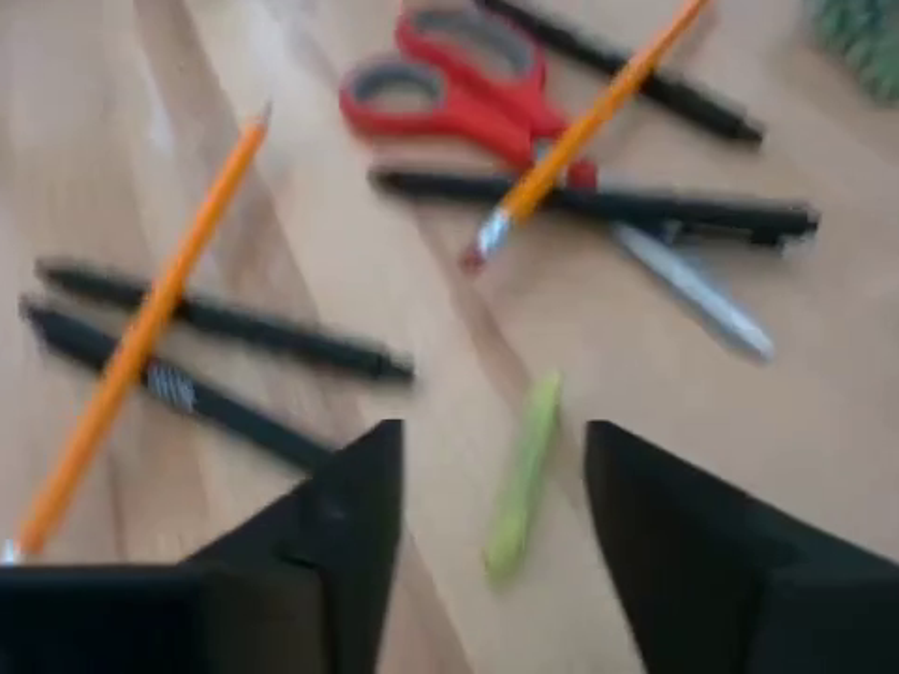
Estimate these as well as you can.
<question>Measuring the orange pencil at (139, 337)'s sideways offset from the gripper along the camera's right-to-left axis, is it positive or negative?</question>
<answer>positive</answer>
<question>Relative to the orange pencil at (139, 337), is steering to the left a move toward or away from it?</question>
<answer>toward</answer>
